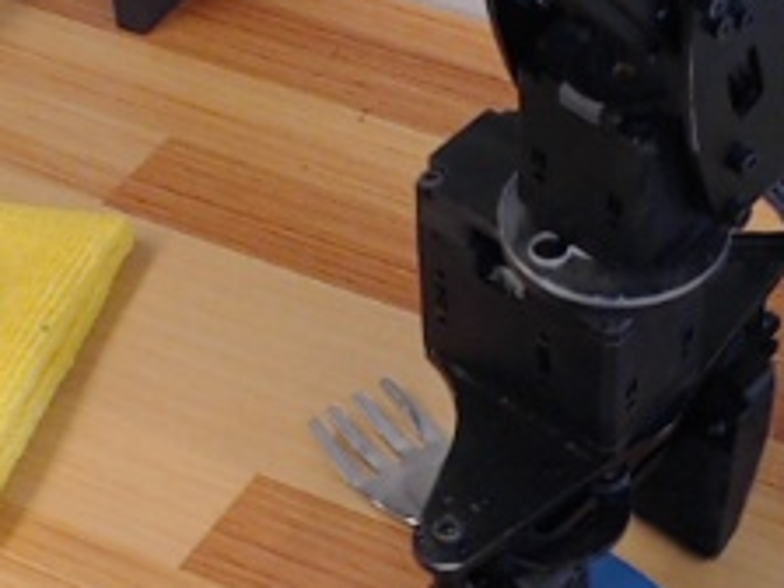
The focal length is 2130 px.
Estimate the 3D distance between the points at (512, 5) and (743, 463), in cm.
12.7
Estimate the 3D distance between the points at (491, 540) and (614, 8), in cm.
11.7
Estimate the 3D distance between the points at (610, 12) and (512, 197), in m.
0.082
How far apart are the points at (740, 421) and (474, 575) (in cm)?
6.4
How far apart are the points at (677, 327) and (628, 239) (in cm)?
3.5
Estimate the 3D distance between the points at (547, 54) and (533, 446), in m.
0.080
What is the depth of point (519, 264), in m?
0.356
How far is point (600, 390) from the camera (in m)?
0.372
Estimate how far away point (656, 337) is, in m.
0.373
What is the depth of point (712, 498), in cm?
43.9
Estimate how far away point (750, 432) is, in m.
0.426
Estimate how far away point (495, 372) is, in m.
0.391
